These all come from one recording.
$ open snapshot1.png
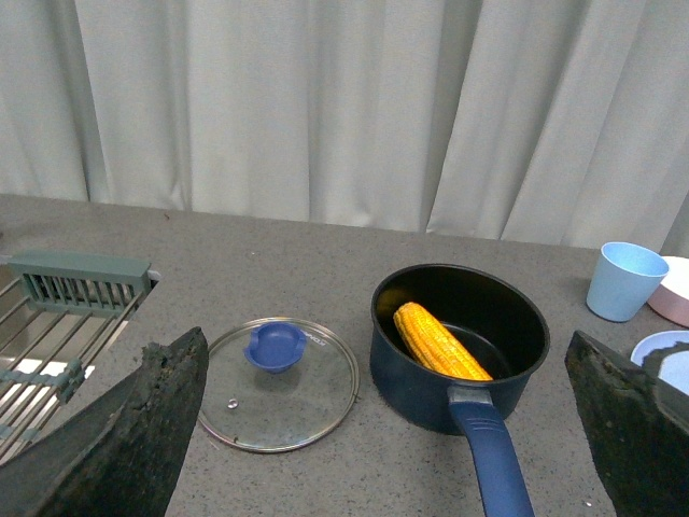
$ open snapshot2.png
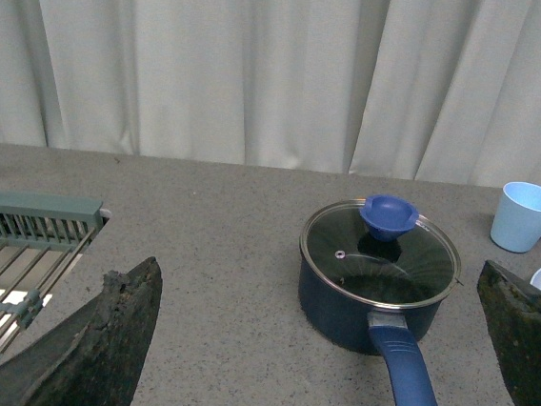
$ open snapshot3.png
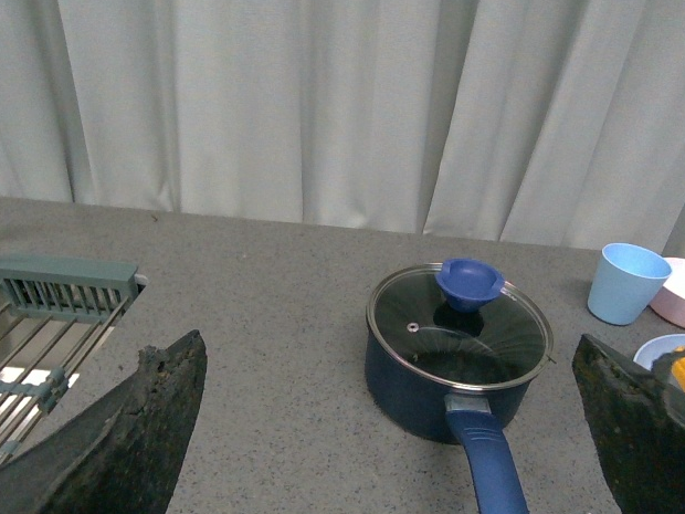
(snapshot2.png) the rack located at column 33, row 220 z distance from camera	60.9 cm
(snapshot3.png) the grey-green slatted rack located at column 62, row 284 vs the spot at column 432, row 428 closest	the spot at column 432, row 428
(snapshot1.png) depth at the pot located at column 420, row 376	36.3 cm
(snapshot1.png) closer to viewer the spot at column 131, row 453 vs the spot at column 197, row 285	the spot at column 131, row 453
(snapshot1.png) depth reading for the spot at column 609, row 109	59.6 cm
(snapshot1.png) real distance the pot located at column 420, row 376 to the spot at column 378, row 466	8.7 cm
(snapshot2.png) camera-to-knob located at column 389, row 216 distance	38.6 cm
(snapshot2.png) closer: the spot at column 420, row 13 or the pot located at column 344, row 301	the pot located at column 344, row 301
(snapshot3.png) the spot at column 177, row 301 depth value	54.2 cm
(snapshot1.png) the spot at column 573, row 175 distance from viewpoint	63.1 cm
